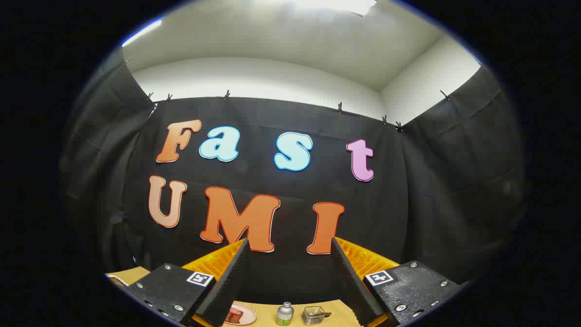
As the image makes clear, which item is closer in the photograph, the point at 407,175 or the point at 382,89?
the point at 407,175

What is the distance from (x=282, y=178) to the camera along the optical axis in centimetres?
76.5

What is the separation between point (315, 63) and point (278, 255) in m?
2.614

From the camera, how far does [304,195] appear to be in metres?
0.741

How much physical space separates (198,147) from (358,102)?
202.8 centimetres

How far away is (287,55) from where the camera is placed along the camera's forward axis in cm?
186.1

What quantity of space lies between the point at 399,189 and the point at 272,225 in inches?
31.78

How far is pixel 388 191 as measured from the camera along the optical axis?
813mm

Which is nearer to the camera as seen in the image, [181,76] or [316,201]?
[316,201]

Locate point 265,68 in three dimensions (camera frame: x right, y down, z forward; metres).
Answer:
(-0.354, -1.536, 1.855)

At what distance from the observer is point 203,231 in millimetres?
604

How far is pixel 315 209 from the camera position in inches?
28.13

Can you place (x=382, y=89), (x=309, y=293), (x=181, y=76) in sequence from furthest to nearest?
1. (x=382, y=89)
2. (x=181, y=76)
3. (x=309, y=293)

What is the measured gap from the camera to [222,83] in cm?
161.1

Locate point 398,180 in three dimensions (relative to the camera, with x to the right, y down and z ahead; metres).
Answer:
(0.700, 0.115, 0.858)

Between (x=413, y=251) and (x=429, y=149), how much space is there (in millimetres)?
778

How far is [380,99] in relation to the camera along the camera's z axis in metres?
2.113
